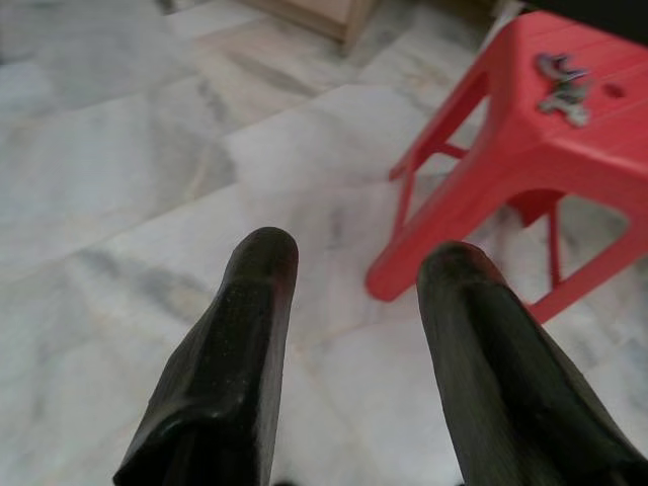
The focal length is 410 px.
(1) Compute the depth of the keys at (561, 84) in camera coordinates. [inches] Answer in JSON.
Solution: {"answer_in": 18.2}
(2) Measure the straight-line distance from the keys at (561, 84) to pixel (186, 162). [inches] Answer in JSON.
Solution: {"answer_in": 26.7}
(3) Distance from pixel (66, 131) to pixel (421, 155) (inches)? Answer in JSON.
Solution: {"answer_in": 28.7}
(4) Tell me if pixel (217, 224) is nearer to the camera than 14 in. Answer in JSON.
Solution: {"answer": false}
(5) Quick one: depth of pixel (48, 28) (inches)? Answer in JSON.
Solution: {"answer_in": 36.7}
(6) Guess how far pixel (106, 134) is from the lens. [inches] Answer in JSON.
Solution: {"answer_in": 33.4}
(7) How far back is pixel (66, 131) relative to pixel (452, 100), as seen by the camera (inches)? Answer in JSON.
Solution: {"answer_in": 5.5}
